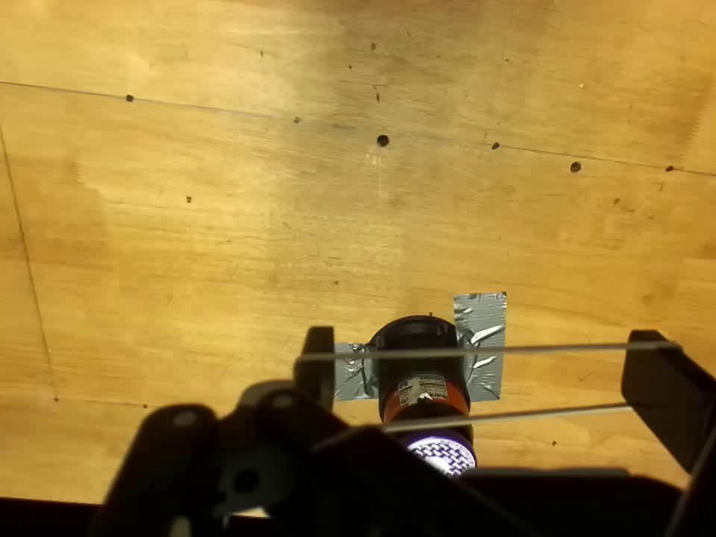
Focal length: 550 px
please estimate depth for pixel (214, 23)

40.6 cm

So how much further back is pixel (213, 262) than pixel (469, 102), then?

7.0 cm

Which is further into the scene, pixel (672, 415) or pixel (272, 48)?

Pixel (272, 48)

